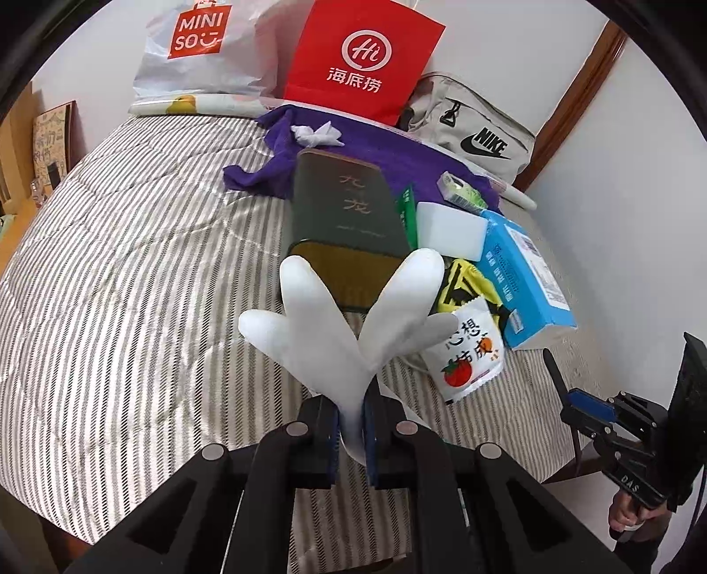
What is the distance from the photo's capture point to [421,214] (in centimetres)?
24.7

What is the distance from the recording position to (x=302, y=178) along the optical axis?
17.1 centimetres

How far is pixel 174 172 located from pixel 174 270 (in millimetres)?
143

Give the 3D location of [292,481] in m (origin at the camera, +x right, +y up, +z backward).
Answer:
(-0.015, -0.047, -0.061)

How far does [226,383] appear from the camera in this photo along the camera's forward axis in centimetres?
14.2

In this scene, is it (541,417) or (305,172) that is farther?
(541,417)

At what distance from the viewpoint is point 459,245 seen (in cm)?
25.9

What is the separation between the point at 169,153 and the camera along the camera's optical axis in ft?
0.769

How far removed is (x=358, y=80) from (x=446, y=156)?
0.213 m

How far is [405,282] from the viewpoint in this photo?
0.365ft

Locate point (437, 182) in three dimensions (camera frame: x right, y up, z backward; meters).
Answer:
(0.139, 0.196, -0.382)

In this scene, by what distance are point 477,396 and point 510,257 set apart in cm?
14.4

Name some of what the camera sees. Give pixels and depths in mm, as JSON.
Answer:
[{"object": "white fabric glove", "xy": [324, 342], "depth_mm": 98}]

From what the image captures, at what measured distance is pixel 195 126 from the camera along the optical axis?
279 mm

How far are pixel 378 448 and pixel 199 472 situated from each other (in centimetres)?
5.1

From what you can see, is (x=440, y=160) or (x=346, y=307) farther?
(x=440, y=160)

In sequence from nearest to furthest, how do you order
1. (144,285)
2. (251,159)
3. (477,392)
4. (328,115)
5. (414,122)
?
(144,285) < (477,392) < (251,159) < (328,115) < (414,122)

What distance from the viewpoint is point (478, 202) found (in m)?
0.360
